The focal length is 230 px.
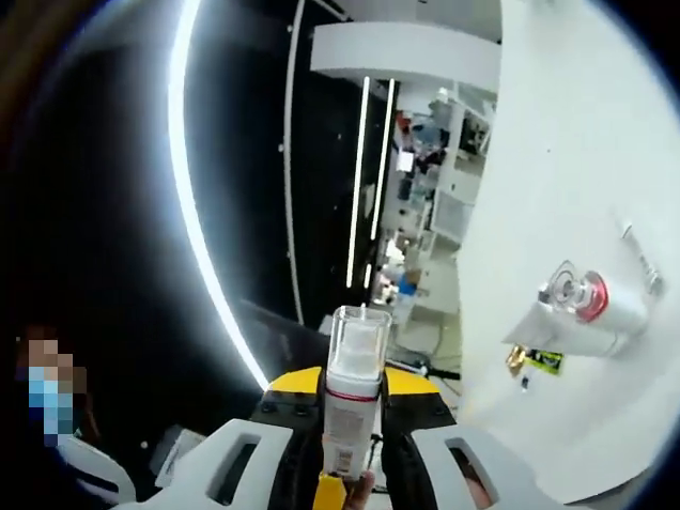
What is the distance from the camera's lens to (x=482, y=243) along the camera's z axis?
0.77 meters

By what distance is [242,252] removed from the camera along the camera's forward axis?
2.50 meters

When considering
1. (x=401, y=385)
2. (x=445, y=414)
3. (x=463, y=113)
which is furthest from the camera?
(x=463, y=113)

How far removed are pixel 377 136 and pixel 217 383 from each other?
235.75 inches

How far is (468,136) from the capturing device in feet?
7.99

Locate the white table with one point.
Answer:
(555, 158)

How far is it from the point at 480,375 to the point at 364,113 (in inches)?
203.23

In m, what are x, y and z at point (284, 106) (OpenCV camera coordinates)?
(-0.738, -1.920, 2.401)

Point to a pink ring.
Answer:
(581, 304)

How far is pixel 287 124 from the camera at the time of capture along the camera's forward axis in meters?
2.53

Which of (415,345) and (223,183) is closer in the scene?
(223,183)

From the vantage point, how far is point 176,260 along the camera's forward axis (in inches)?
66.62

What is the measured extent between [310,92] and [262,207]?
1892 millimetres

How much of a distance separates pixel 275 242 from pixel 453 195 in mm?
2316

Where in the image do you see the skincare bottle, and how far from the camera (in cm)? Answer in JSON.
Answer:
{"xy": [353, 384], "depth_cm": 9.4}

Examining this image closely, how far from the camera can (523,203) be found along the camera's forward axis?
458mm

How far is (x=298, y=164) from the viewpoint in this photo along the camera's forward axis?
305.3 centimetres

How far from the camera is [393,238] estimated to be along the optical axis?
5873 millimetres

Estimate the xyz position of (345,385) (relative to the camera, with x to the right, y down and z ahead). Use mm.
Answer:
(2, 62, 94)

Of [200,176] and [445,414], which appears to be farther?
[200,176]
